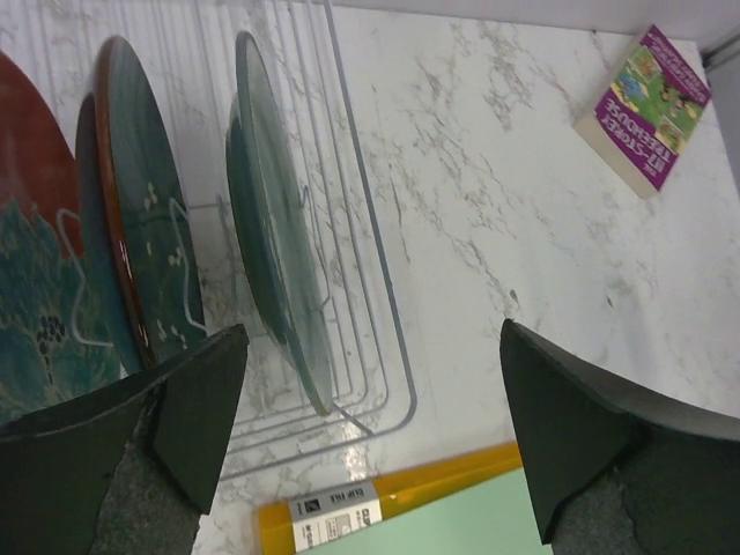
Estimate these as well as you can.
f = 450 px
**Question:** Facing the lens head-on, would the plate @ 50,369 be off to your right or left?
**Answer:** right

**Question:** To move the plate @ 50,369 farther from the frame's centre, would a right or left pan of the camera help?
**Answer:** right

